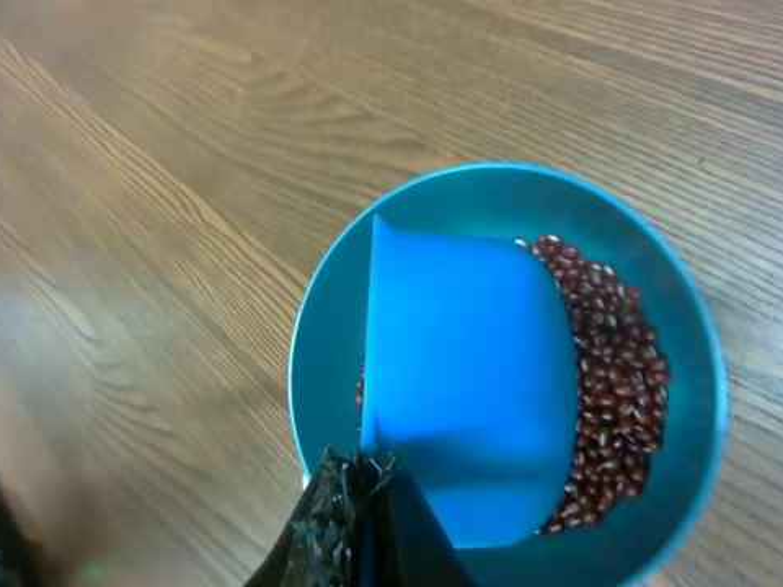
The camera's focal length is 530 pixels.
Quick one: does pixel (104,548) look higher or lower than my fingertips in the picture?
Lower.
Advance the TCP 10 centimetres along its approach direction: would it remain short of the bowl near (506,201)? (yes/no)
Yes.
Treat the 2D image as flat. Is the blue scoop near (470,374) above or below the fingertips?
Above.
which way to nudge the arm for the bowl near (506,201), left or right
Right.
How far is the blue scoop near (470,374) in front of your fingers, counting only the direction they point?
1.8 centimetres.
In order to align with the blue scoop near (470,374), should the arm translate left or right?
Right.
